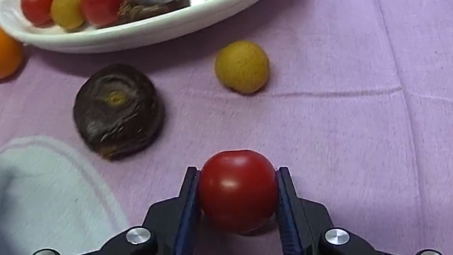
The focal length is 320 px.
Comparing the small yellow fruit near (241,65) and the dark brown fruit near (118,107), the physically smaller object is the small yellow fruit.
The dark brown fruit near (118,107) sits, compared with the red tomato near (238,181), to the left in the photo.
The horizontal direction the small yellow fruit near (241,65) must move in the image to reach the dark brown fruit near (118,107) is left.
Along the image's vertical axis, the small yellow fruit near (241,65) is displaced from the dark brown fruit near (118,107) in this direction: up.
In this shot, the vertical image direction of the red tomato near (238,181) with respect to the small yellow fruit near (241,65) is down.
